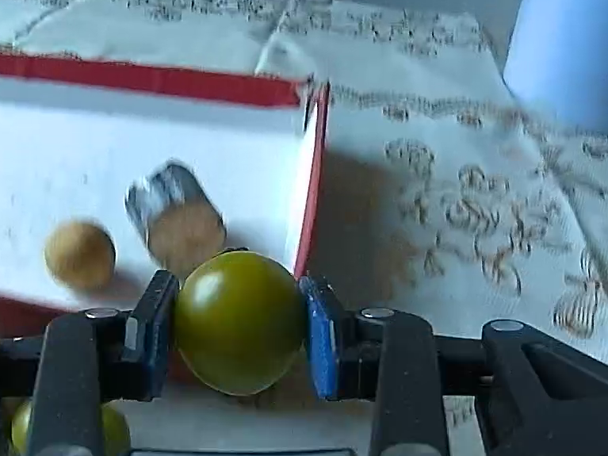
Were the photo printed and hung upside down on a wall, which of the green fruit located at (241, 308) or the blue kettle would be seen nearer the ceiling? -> The green fruit
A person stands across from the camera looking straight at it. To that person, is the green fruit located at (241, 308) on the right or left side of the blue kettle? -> Right
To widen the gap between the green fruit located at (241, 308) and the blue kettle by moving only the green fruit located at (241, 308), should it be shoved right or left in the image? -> Left
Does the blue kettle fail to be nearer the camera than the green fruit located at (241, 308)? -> Yes
